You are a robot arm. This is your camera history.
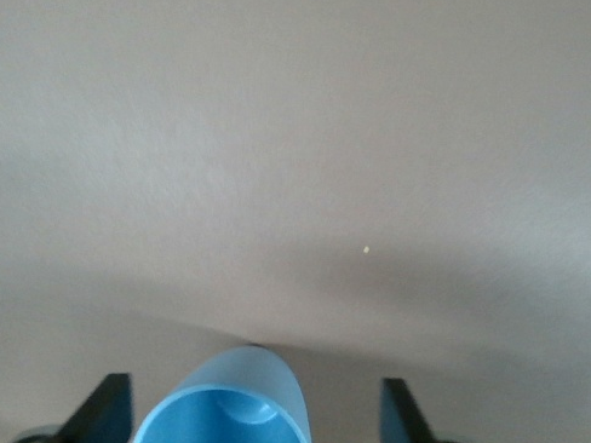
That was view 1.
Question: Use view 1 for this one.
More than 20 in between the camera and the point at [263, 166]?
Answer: no

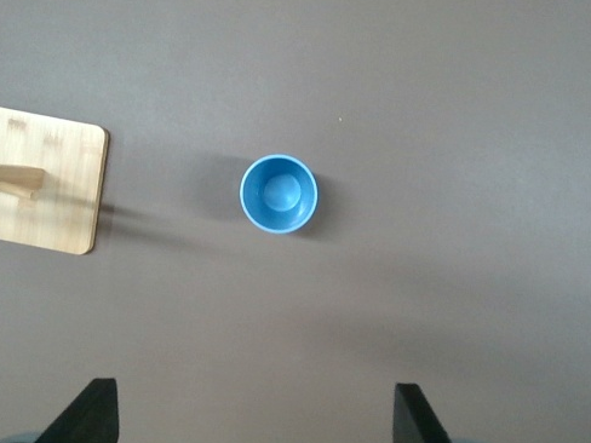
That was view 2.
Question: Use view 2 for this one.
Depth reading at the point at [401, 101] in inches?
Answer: 22.6 in

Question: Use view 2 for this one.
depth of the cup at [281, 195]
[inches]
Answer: 22.4 in

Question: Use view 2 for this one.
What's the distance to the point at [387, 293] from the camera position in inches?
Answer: 23.3 in

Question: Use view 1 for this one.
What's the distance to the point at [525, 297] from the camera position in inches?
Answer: 11.4 in

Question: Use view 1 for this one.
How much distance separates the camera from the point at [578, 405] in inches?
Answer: 11.4 in

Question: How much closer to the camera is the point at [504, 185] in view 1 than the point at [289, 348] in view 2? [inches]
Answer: 12.1 in

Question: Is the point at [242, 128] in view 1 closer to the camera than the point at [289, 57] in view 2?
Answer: yes

